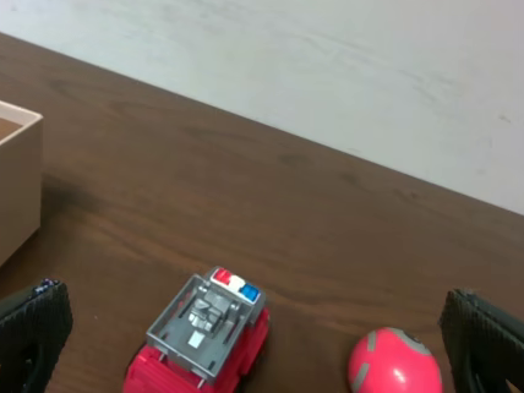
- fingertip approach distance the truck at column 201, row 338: 3 in
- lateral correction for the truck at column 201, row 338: left
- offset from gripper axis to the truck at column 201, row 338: left 1 in; down 3 in
